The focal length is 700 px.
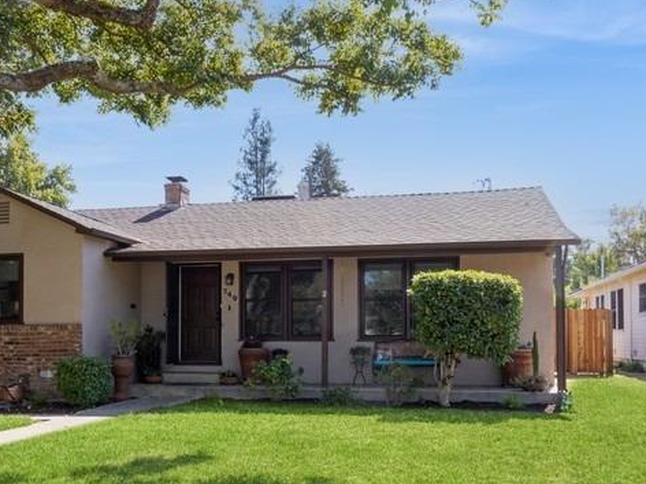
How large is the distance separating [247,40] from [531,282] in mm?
6565

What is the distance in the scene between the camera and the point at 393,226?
45.2ft

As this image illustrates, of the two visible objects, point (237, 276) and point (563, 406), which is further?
point (237, 276)

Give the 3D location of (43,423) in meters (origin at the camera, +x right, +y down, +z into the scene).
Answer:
(-3.97, 2.57, 9.48)

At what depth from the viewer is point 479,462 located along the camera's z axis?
6571 mm

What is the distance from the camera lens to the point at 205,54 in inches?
399

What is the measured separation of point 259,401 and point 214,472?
5.93 meters

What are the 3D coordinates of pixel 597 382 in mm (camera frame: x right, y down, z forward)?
(6165, 3192, 16053)

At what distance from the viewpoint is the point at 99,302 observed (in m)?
12.9

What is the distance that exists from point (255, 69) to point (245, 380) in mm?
5665

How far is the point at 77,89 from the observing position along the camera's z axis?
1062 cm

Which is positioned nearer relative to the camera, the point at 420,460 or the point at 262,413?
the point at 420,460

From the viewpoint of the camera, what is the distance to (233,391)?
12.5 m

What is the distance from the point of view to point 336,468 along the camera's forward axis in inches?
247

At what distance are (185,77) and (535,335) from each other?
25.4 feet

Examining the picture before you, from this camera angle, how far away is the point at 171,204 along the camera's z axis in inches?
674

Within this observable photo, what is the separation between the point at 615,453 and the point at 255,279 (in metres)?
8.25

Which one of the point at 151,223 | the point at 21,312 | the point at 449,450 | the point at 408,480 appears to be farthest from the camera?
the point at 151,223

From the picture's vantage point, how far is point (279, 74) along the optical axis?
10.0 m

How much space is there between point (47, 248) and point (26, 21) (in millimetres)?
4448

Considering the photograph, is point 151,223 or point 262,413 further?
point 151,223

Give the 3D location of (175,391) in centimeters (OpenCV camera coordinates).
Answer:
(-278, 282, 1281)

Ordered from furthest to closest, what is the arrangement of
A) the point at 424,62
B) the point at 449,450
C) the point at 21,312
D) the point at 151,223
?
the point at 151,223
the point at 21,312
the point at 424,62
the point at 449,450
